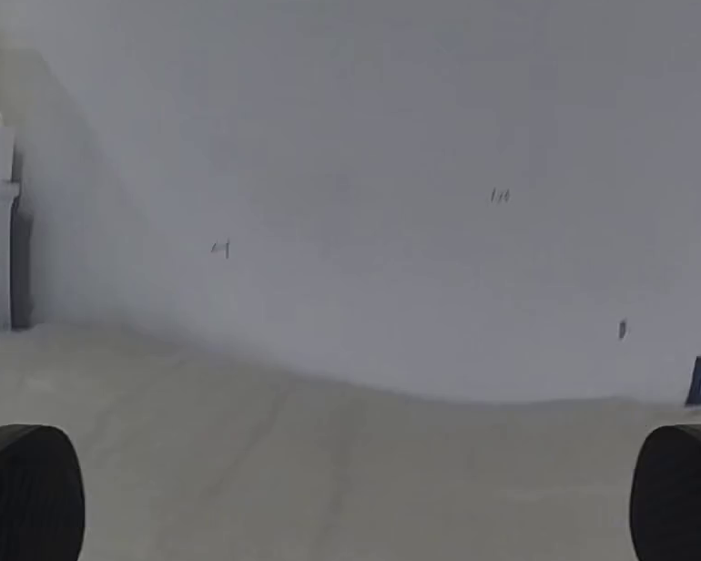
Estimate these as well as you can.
How much more remote from the camera is the surface at column 339, row 330 than the surface at column 400, row 434, in cm? A rough figure will do.
Answer:
27
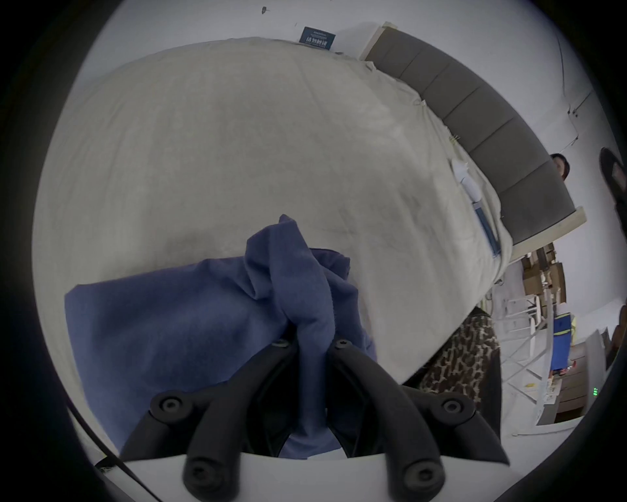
How much more remote from the camera is the surface at column 385, row 118 than the surface at column 392, row 334, in cm? A rough figure will do.
Answer:
13
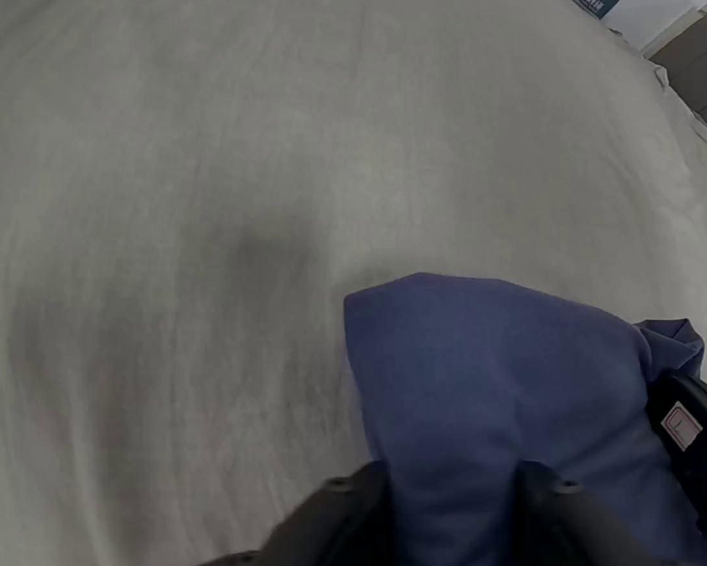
How much more remote from the camera is the surface at column 578, row 148 than the surface at column 389, row 464, in cm? A rough figure will do.
Answer:
16
